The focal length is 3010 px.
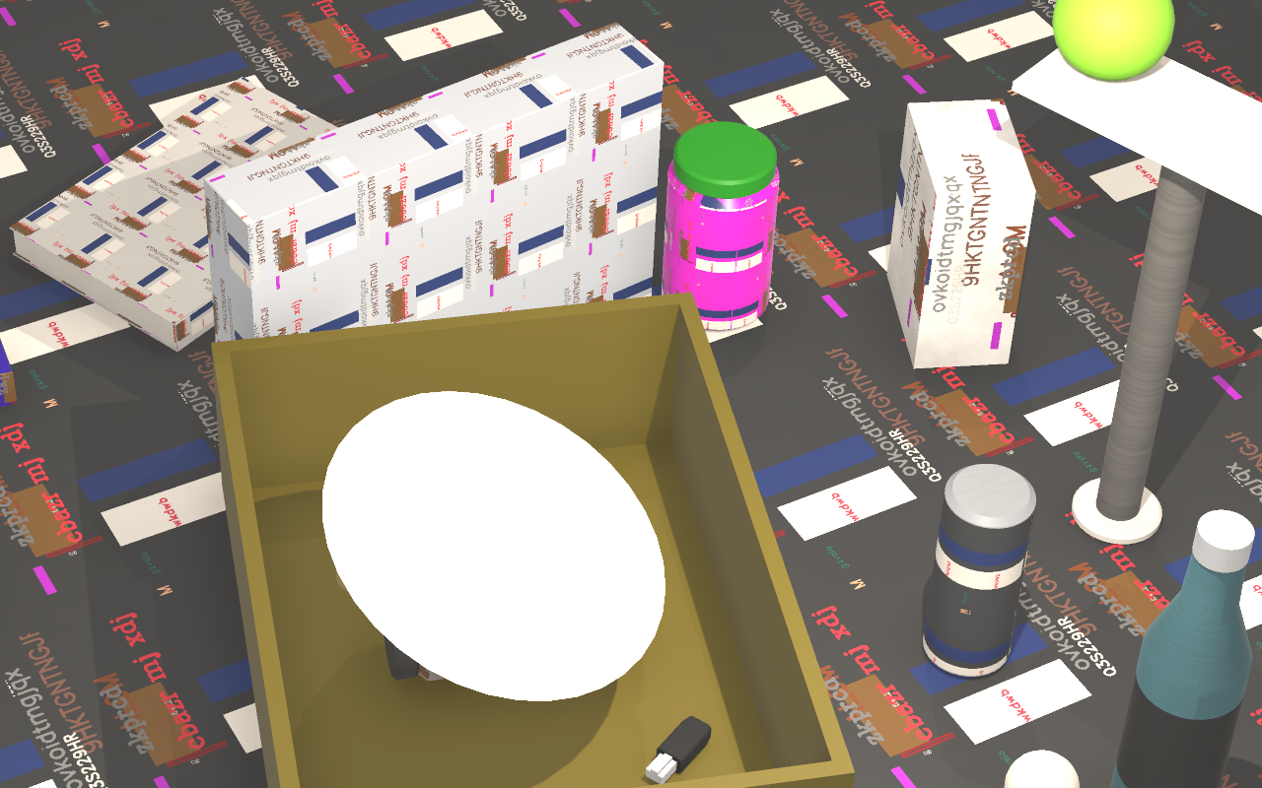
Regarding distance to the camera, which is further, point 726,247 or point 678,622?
point 726,247

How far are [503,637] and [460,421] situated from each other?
0.467 feet

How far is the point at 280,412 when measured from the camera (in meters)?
1.867

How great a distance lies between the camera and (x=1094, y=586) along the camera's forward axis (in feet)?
6.144

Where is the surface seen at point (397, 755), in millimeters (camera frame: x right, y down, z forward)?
(-135, 210, 1745)

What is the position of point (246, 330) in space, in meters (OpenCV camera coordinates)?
(-0.237, -0.039, 1.857)

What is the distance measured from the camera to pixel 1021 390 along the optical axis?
2006mm

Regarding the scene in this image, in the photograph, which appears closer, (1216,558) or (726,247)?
(1216,558)

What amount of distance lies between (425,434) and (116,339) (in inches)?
14.05

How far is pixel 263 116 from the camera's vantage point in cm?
216.0

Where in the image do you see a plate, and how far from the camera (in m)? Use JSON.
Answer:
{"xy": [493, 546], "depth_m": 1.723}

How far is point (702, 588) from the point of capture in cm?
185.5

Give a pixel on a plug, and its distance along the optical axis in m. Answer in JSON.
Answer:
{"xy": [679, 749], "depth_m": 1.739}

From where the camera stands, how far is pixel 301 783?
172.7 centimetres

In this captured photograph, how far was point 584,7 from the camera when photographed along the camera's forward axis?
2317 millimetres

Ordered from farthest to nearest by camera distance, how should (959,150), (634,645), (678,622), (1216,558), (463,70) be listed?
(463,70) > (959,150) > (678,622) > (634,645) > (1216,558)

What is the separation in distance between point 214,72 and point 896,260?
0.545 meters

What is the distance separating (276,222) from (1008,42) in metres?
0.726

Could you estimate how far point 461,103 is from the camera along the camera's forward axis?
1.887 metres
